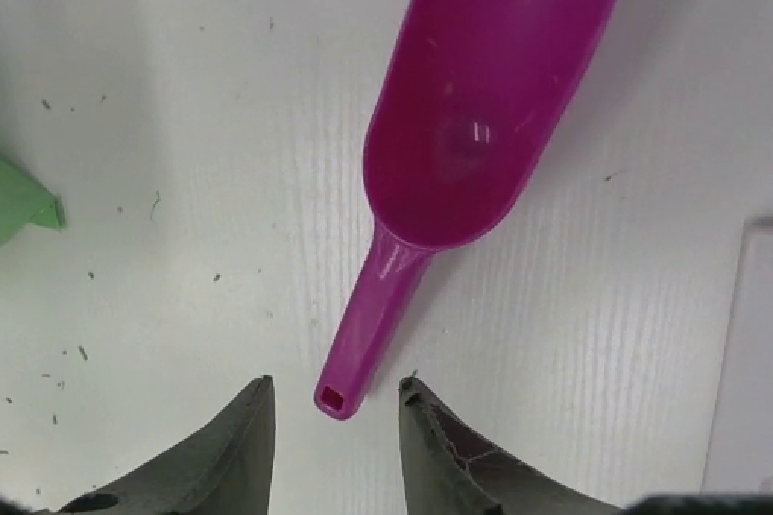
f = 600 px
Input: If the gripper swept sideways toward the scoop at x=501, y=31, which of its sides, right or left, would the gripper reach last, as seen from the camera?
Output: Right.
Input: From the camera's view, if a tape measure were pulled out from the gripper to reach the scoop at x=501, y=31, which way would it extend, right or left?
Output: Right.
